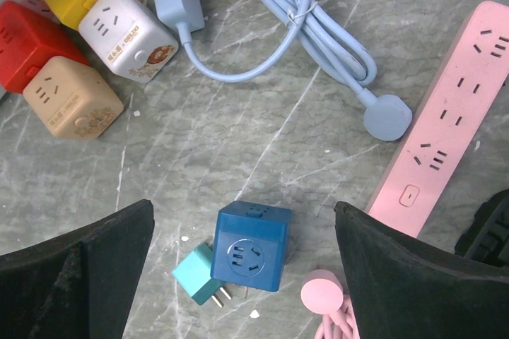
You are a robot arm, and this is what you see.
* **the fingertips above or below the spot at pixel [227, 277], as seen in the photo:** Above.
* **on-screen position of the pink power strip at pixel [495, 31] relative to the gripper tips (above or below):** Above.
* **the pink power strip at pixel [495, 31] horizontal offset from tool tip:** Right 0.19 m.
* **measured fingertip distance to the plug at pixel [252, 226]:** 0.10 m.
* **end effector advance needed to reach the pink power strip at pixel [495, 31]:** 0.15 m.
